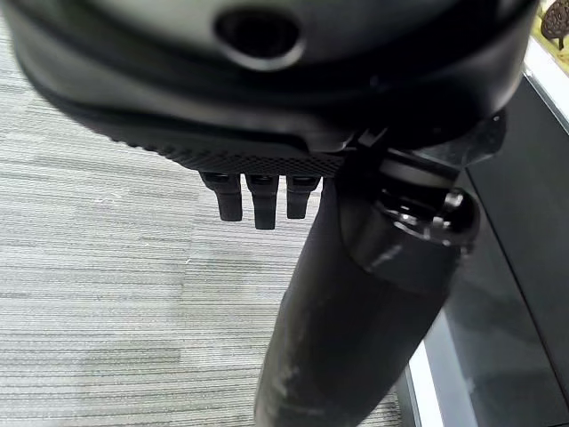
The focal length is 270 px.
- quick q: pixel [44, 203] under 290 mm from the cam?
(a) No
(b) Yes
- (a)
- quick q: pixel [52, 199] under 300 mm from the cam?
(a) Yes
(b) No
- (b)
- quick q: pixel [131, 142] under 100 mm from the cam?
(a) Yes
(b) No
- (a)
